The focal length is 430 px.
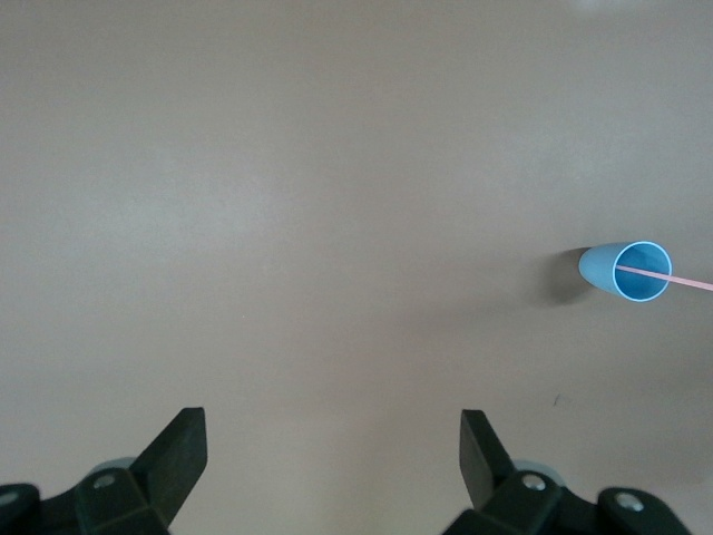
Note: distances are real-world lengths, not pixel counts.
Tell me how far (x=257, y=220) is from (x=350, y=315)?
195 millimetres

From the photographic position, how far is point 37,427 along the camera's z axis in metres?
0.64

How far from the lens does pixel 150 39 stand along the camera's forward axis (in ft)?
1.95

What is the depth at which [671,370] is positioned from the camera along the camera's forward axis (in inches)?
26.61

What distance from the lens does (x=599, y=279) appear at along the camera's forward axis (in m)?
0.60

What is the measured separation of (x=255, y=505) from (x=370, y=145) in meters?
0.58

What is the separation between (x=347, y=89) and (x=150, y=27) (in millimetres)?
283

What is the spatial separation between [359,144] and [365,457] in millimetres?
474

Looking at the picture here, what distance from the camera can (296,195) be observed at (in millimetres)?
623

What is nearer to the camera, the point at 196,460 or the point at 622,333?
the point at 196,460

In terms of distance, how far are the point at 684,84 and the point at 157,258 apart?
31.98 inches

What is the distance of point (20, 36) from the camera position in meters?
0.58

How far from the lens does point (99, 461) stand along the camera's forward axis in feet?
2.14

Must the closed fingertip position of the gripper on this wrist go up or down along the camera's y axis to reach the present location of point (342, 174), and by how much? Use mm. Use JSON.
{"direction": "up", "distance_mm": 203}

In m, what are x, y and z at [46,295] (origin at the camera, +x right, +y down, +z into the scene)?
(-0.457, 0.034, 0.623)

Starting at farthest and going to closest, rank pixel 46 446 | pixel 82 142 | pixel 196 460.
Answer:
pixel 46 446 > pixel 82 142 > pixel 196 460

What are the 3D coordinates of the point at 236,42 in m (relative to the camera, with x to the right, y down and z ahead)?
(-0.172, -0.320, 0.598)

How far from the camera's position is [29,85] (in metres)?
0.59

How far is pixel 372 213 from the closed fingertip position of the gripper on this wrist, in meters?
0.49

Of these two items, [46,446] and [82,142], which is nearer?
[82,142]

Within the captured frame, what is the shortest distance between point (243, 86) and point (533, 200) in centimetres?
45.0

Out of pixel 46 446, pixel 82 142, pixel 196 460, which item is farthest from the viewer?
pixel 46 446

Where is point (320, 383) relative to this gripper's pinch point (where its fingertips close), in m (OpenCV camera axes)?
(-0.050, 0.107, 0.490)

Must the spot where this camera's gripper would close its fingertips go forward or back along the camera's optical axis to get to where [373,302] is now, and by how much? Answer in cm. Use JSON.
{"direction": "forward", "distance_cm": 48.0}

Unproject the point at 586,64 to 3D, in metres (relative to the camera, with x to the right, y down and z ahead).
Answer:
(0.329, -0.302, 0.621)

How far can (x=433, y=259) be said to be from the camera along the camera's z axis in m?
0.64

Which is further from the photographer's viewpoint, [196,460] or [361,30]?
[361,30]
